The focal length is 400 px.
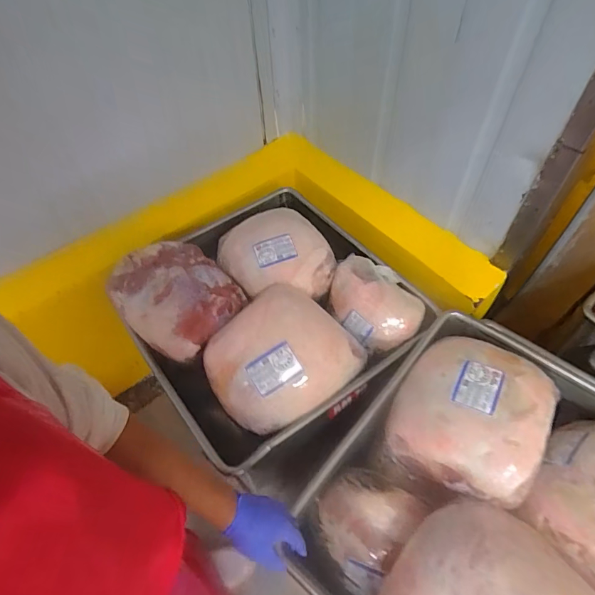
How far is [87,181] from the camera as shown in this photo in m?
1.072

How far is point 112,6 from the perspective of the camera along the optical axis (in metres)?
0.828

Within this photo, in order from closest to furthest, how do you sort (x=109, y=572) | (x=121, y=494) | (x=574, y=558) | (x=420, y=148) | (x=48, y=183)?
(x=109, y=572) → (x=121, y=494) → (x=574, y=558) → (x=48, y=183) → (x=420, y=148)

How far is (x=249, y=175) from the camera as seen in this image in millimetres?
1304

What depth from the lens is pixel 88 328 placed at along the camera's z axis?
107.6 centimetres

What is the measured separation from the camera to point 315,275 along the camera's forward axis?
105.5 centimetres

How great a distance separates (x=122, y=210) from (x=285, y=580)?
3.823 feet

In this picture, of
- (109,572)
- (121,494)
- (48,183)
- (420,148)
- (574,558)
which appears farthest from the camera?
(420,148)

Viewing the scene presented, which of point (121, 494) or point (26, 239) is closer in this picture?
point (121, 494)

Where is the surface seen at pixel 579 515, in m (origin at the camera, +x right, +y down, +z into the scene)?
(0.468, 0.362, 0.665)

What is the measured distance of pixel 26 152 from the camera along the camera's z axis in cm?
101.0

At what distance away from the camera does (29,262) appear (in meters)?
1.100

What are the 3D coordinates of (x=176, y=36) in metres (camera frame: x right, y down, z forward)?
(-0.265, -0.570, 0.875)

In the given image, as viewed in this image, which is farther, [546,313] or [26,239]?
[546,313]

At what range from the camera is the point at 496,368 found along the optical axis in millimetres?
786

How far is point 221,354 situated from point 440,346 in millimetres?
487

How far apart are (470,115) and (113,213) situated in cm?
113.2

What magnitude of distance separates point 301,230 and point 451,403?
57.1cm

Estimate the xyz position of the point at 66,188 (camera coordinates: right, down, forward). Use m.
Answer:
(-0.616, -0.289, 1.068)

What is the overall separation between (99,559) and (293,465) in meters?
0.982

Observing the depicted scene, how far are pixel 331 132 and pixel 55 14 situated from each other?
1007mm

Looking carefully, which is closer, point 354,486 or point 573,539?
point 573,539

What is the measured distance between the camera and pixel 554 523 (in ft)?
2.261
